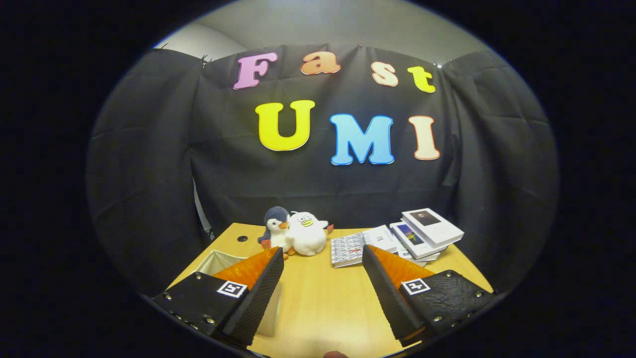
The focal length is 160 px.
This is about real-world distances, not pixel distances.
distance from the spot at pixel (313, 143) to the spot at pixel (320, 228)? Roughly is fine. 494 millimetres
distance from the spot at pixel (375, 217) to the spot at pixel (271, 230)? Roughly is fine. 609 millimetres
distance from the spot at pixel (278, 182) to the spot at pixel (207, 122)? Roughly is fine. 659 millimetres
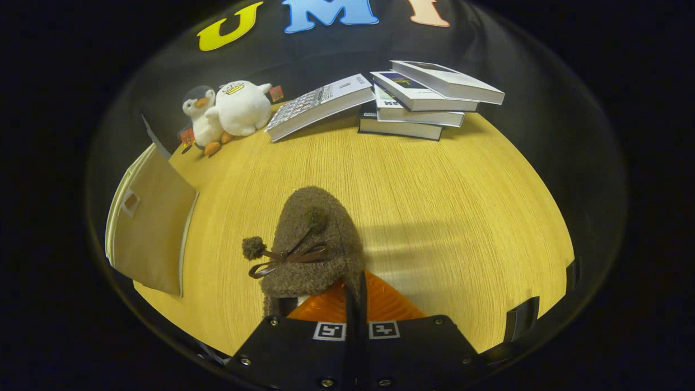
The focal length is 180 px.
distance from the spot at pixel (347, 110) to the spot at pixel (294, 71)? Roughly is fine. 324 millimetres
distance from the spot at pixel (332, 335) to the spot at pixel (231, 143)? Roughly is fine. 516 millimetres
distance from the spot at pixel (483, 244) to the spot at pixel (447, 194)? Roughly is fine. 98 millimetres
